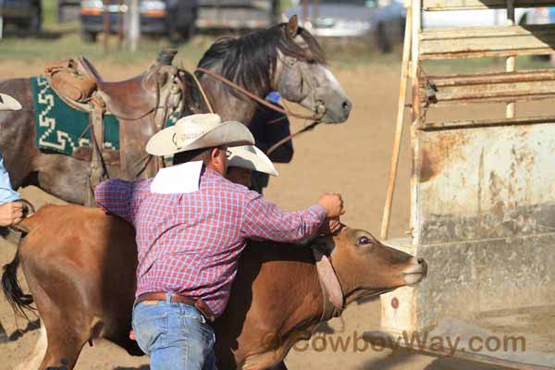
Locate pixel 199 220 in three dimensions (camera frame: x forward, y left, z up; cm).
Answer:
(694, 30, -13)

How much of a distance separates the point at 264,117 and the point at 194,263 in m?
7.41

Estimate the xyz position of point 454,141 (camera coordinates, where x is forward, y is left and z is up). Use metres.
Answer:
(10.90, -1.05, 0.26)

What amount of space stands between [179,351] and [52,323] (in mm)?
1012

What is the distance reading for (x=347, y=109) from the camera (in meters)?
14.0

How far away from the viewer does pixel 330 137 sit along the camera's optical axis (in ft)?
84.7

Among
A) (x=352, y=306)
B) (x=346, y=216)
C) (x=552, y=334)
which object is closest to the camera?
(x=552, y=334)

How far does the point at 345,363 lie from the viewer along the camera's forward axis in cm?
1164

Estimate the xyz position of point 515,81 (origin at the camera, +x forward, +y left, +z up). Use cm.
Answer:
(1118, -145, 63)

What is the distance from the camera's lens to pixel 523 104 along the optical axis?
95.0 feet

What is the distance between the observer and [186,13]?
45.7 metres

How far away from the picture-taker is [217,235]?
22.8 feet

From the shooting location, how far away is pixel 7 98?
877 centimetres

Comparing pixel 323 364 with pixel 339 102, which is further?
pixel 339 102

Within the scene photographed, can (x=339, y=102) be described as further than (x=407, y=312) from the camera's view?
Yes

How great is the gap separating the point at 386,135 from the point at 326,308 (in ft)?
59.5

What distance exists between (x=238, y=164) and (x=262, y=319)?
84 cm

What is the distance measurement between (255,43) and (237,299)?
6.28m

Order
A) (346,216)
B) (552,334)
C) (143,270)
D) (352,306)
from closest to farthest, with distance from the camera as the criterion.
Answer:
1. (143,270)
2. (552,334)
3. (352,306)
4. (346,216)

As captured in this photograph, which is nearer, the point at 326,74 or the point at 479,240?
the point at 479,240

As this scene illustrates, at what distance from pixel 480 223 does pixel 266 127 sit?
136 inches

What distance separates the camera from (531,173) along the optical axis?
37.8 ft

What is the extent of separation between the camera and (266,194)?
1955cm
